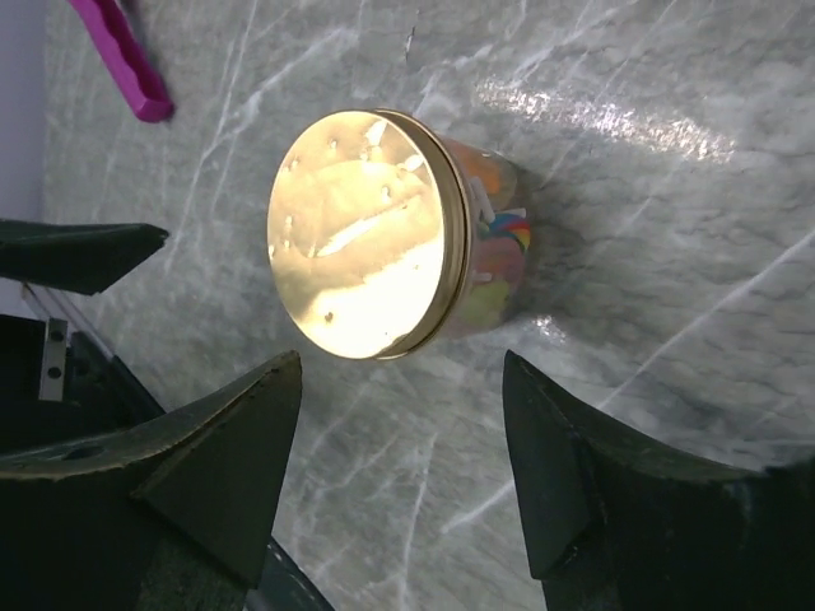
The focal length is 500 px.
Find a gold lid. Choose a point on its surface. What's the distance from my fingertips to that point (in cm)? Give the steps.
Where the fingertips would meet: at (399, 365), depth ≈ 14.9 cm
Gold lid: at (369, 234), depth ≈ 15.7 cm
Ahead = object depth - fingertip depth = 15.7 - 14.9 = 0.8 cm
Right of the fingertips ≈ -0.9 cm
Down from the fingertips ≈ -4.0 cm
Straight-line distance = sqrt(ahead^2 + right^2 + down^2) = sqrt(0.8^2 + (-0.9)^2 + (-4.0)^2) = 4.2 cm
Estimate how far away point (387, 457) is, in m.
0.26
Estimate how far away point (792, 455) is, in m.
0.15
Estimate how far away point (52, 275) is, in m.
0.24
